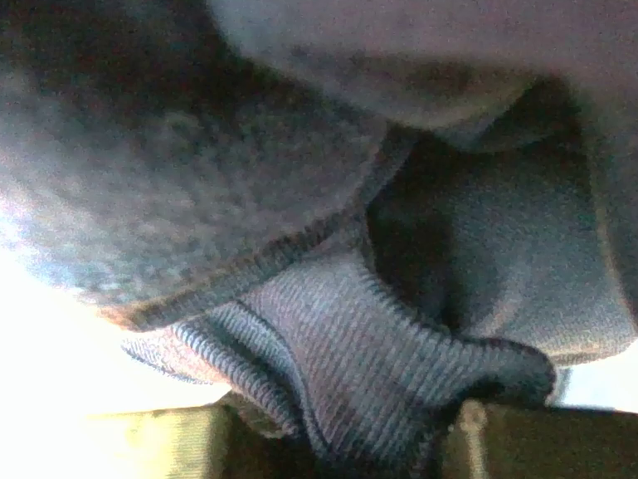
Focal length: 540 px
The camera sees the spot at pixel (x=501, y=266) at a depth of 8.2 cm.
Relative to the camera, the spot at pixel (x=599, y=425) sits at a depth of 3.3 cm.
A straight line from the spot at pixel (x=210, y=341) to the spot at pixel (x=599, y=425) would be 5.8 cm long.
The spot at pixel (x=36, y=476) sits 3.4 cm from the camera.
In this photo, of the spot at pixel (x=477, y=195) and the spot at pixel (x=187, y=457), the more distant one is the spot at pixel (x=477, y=195).
A string stretched from the spot at pixel (x=36, y=476) to the spot at pixel (x=501, y=266) would measure 6.7 cm.
